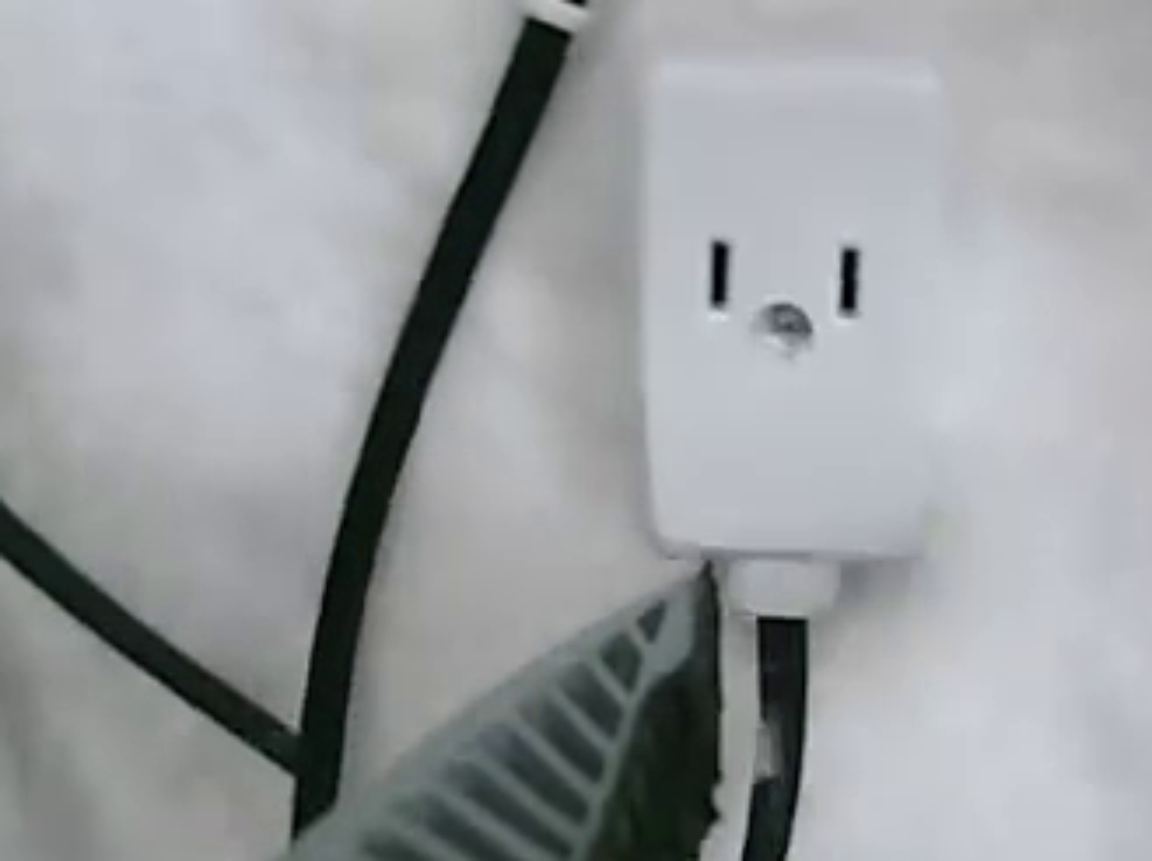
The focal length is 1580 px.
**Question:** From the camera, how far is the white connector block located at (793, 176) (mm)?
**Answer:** 159 mm

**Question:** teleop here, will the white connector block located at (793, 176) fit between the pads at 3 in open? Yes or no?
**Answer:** yes

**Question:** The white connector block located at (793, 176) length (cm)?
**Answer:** 6.0 cm

